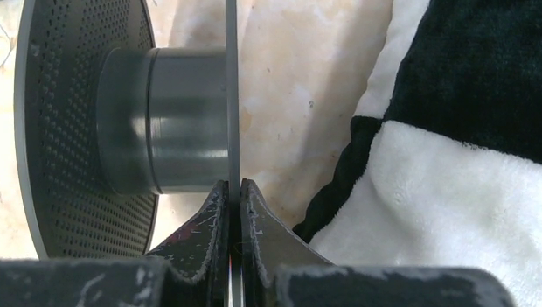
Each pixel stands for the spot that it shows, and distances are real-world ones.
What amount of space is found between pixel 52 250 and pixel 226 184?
2.50 inches

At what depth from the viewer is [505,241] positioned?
0.470ft

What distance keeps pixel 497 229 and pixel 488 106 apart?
1.92 inches

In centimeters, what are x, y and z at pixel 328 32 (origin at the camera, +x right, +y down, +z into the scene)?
(4.6, -9.9, 30.8)

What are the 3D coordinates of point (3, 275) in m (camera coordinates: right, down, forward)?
(-0.024, 0.011, 0.032)

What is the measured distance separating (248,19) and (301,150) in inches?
4.58

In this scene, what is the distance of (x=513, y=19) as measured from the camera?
161 mm

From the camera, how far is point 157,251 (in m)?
0.082

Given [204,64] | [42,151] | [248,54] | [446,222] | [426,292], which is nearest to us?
[426,292]

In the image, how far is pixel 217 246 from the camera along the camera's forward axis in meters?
0.085

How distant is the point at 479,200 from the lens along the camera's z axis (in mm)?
151

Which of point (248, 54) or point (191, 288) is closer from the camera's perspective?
point (191, 288)

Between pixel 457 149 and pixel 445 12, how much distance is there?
7.8cm

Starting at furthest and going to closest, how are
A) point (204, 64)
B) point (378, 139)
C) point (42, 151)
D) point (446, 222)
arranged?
1. point (378, 139)
2. point (204, 64)
3. point (446, 222)
4. point (42, 151)

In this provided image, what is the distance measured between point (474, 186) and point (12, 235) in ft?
1.145

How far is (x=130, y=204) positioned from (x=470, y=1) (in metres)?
0.193

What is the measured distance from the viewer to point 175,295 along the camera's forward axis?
40 millimetres

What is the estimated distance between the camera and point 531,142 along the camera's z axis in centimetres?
14.3

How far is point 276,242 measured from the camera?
0.088 m

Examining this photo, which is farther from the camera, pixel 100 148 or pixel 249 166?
pixel 249 166

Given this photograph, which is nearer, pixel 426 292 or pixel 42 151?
pixel 426 292

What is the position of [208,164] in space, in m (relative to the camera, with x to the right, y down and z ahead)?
(-0.030, 0.005, 0.177)

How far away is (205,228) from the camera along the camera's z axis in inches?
3.73
